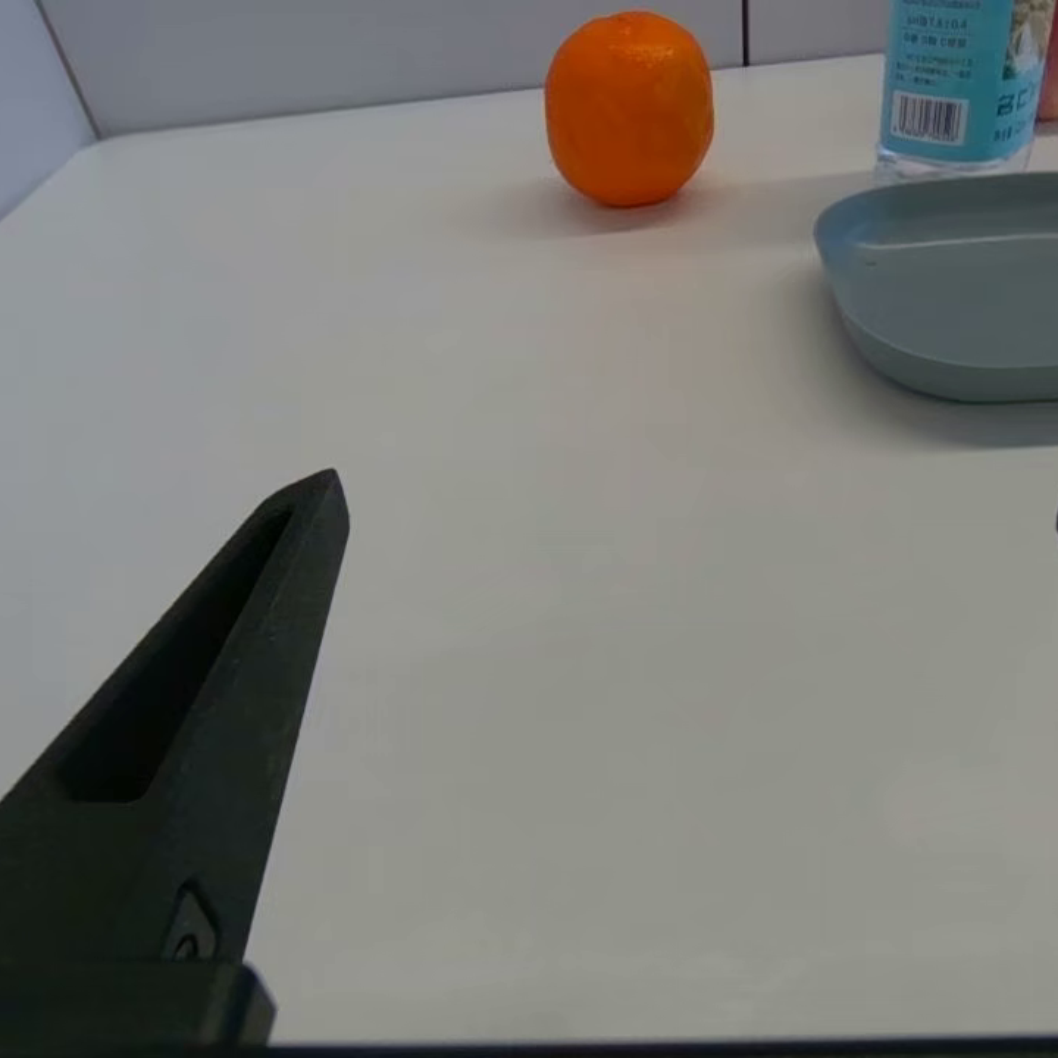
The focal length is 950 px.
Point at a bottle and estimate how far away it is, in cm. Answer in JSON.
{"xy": [966, 49], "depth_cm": 35.8}
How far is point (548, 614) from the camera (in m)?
0.24
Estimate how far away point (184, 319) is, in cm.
38.7
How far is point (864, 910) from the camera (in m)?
0.18
